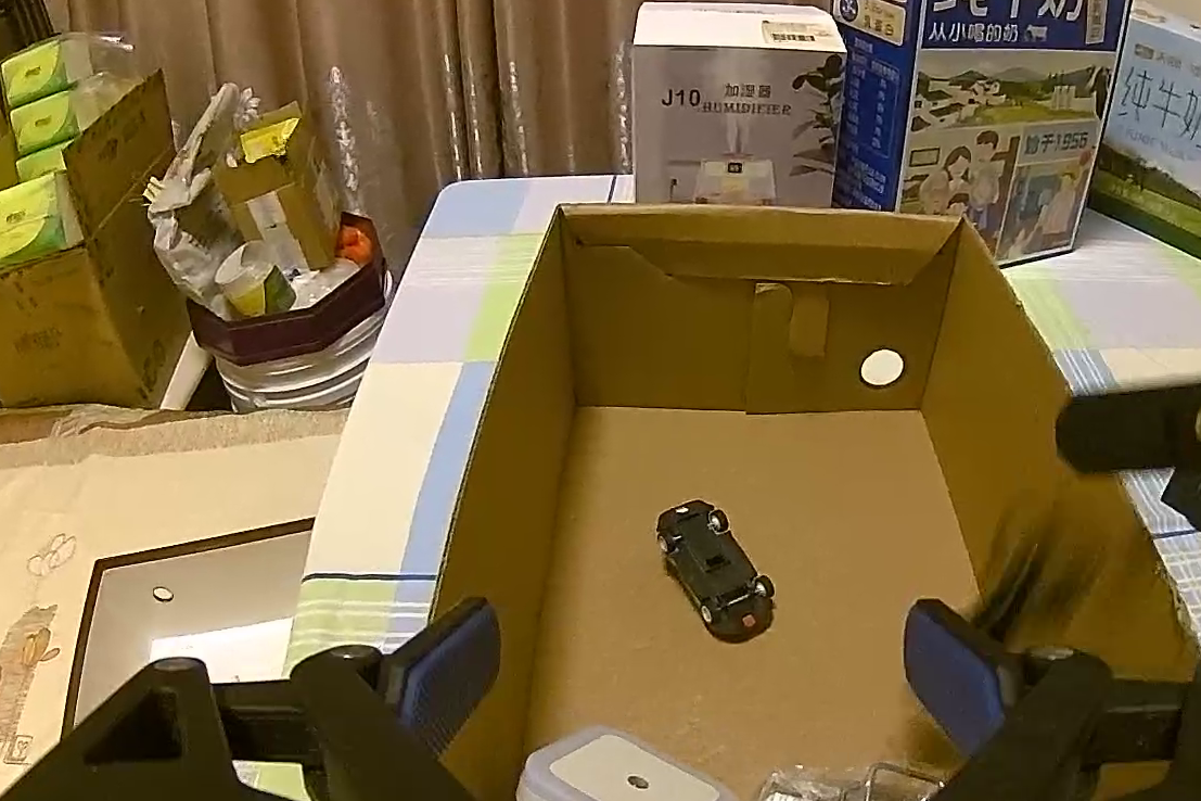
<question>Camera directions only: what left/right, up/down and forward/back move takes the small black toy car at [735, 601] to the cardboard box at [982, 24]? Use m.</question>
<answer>0.168 metres right / 0.335 metres up / 0.120 metres forward.</answer>
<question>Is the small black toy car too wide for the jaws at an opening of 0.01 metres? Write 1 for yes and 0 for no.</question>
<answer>1</answer>
